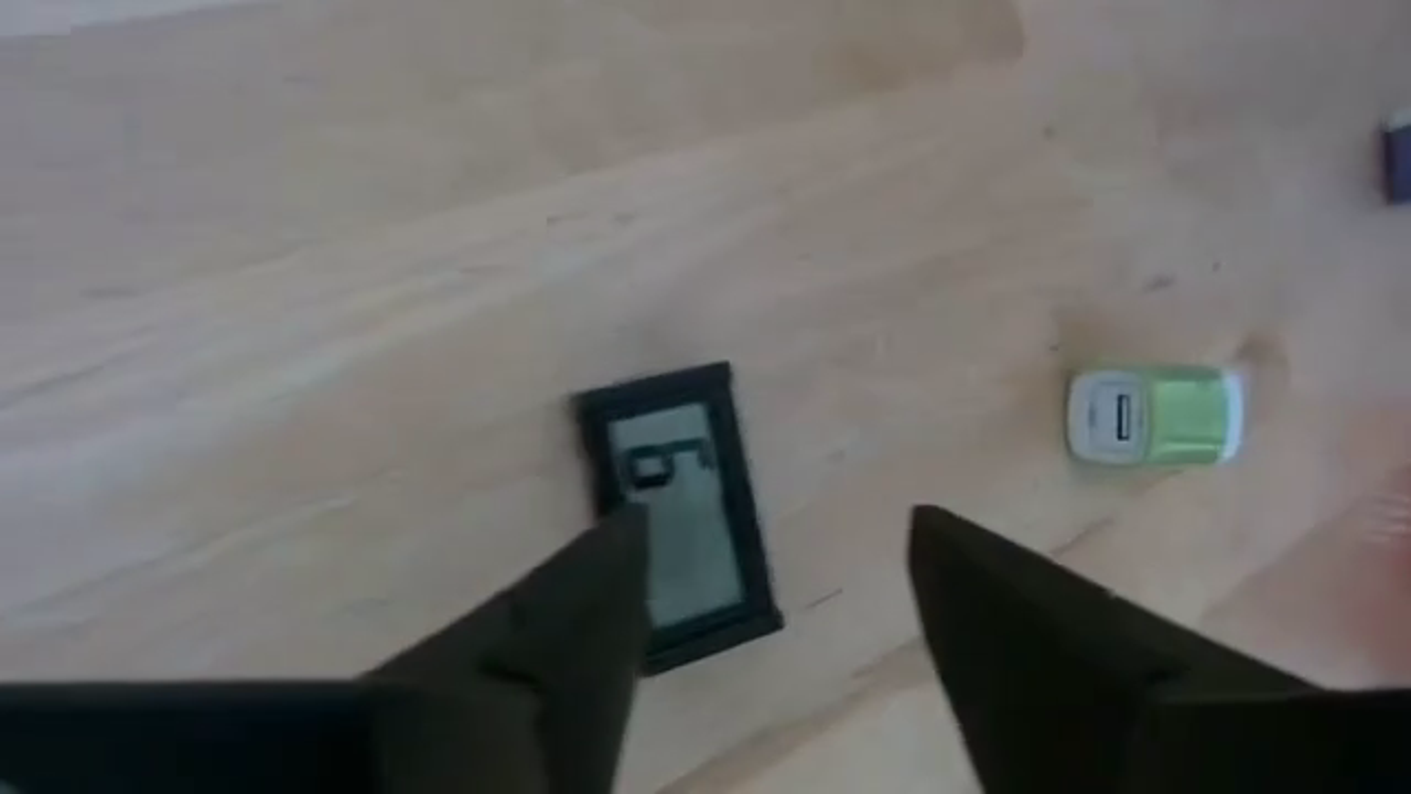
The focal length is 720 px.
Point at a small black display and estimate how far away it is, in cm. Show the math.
Pixel: (677, 514)
Endpoints: (649, 378), (707, 657)
Span in the image = sqrt((707 - 649)^2 + (657 - 378)^2) = 285 px
True span ≈ 6.0 cm
Depth = focal length * true span / span in the image = 720 * 6.0 / 285 = 15.2 cm
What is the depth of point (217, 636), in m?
0.130
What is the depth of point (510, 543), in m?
0.149
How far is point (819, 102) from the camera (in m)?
0.173
